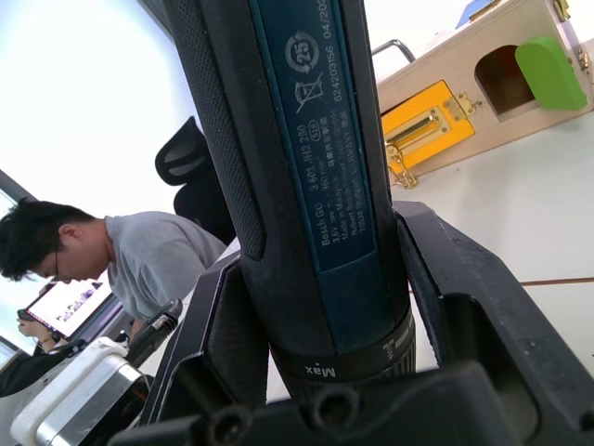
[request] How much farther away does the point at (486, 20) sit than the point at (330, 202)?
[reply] Around 20.3 cm
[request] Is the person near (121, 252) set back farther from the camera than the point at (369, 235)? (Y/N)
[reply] Y
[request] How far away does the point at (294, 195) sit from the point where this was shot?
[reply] Around 6.2 cm
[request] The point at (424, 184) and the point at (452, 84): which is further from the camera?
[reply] The point at (424, 184)
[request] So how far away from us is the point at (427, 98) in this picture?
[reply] Around 31.4 cm
